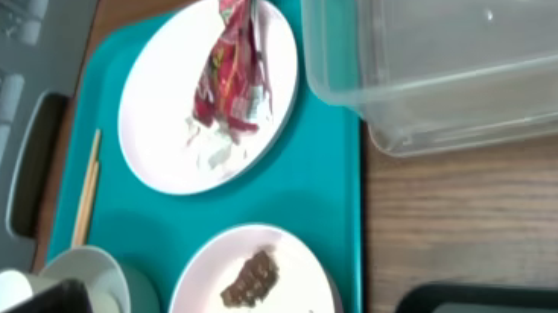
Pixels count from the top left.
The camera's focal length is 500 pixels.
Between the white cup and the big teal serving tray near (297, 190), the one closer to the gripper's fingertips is the big teal serving tray.
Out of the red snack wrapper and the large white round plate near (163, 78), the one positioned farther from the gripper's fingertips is the large white round plate.
